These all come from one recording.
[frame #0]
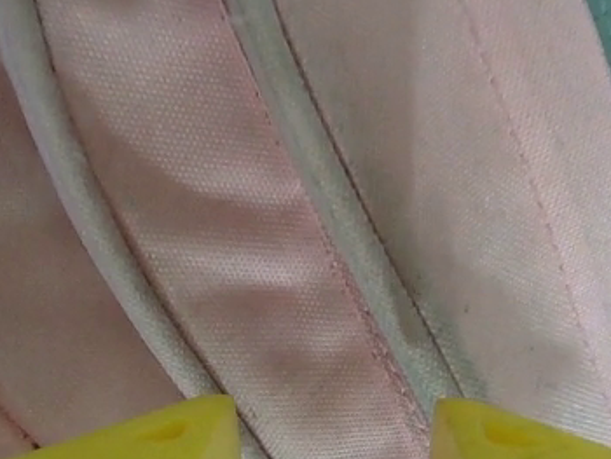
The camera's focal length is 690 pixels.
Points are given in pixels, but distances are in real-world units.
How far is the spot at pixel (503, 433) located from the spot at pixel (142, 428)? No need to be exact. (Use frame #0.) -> About 4 centimetres
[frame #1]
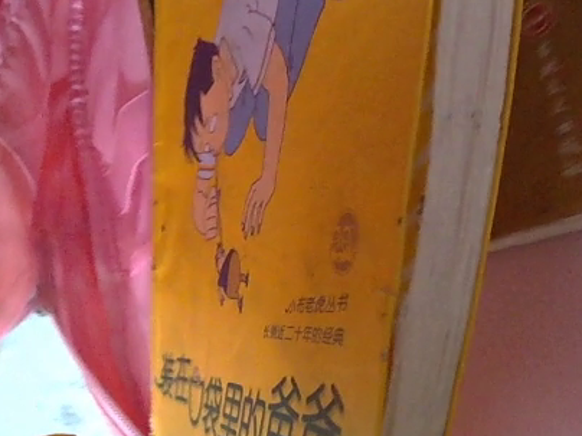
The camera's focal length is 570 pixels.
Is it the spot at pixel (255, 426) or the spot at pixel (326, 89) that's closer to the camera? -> The spot at pixel (326, 89)
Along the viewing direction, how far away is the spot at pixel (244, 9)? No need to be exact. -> About 11 centimetres
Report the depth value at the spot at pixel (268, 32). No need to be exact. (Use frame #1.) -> About 10 centimetres
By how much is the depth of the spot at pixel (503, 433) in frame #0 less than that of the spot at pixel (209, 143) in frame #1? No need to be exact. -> 5 centimetres
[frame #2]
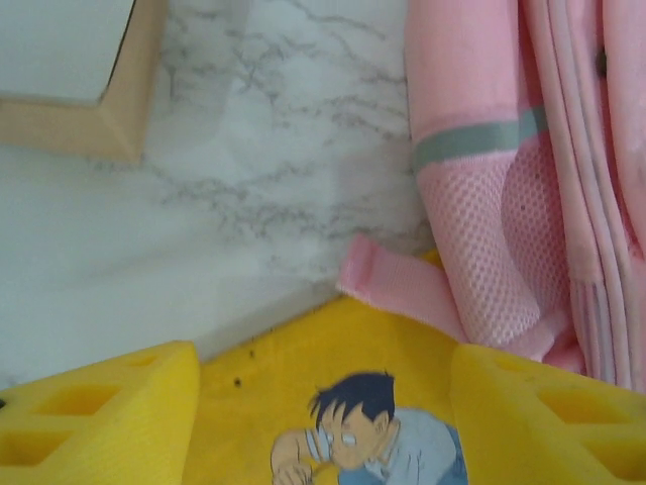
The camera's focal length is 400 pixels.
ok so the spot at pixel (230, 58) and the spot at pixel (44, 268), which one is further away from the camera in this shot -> The spot at pixel (230, 58)
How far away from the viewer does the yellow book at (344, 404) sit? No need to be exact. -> About 16 centimetres
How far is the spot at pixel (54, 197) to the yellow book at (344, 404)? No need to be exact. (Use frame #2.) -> About 13 centimetres
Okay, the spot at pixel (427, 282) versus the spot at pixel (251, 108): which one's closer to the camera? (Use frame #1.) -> The spot at pixel (427, 282)
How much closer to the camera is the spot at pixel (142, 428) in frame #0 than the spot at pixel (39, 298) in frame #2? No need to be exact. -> 6 centimetres
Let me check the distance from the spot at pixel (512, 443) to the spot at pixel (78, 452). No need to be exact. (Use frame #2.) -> About 7 centimetres
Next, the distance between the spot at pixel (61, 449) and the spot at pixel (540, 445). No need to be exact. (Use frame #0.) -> About 5 centimetres
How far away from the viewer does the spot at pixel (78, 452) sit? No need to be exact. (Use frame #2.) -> About 5 centimetres
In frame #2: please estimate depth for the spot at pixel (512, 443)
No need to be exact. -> About 7 centimetres
